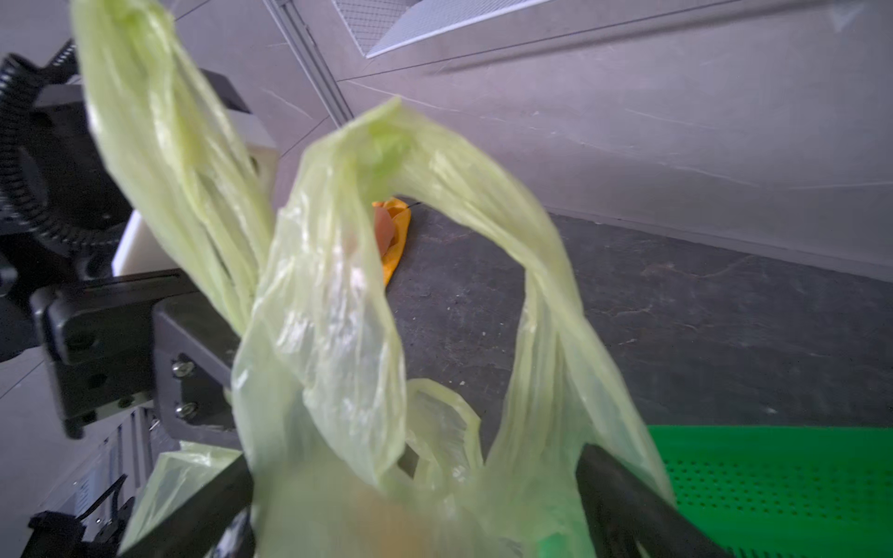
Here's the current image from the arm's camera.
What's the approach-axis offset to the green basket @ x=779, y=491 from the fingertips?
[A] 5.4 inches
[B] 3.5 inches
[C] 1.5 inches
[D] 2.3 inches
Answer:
[D] 2.3 inches
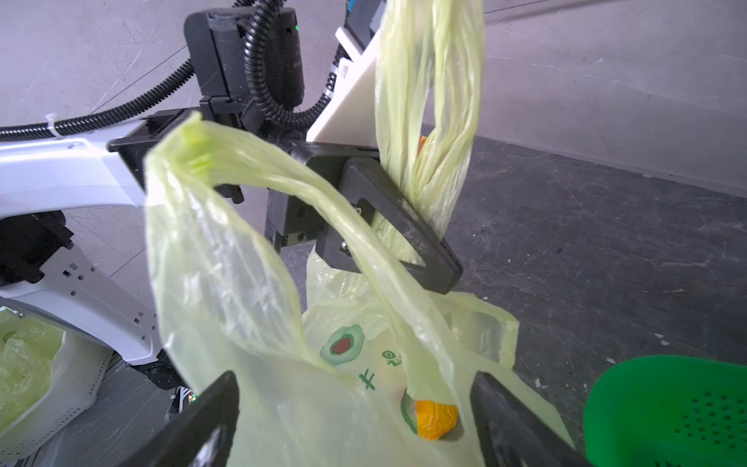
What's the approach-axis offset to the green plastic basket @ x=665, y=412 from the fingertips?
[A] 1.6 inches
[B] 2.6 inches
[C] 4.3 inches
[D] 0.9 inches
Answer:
[B] 2.6 inches
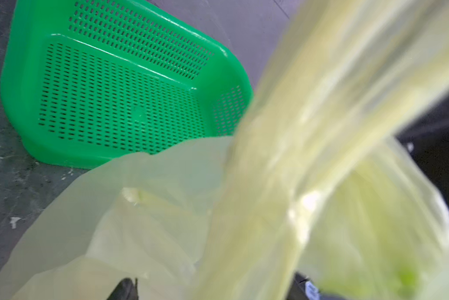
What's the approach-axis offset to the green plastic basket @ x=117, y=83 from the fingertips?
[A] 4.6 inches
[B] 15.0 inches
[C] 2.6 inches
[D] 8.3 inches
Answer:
[B] 15.0 inches
